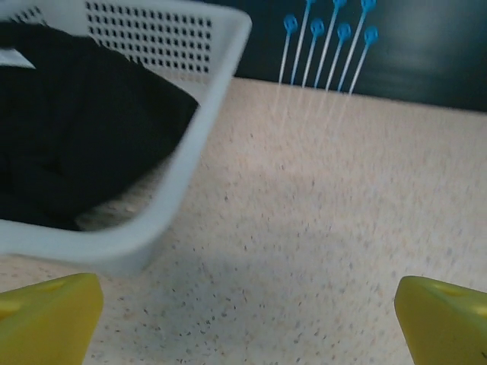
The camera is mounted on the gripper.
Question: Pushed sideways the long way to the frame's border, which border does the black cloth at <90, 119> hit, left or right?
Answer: Right.

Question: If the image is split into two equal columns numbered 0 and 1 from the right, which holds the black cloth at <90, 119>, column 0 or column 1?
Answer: Column 1.

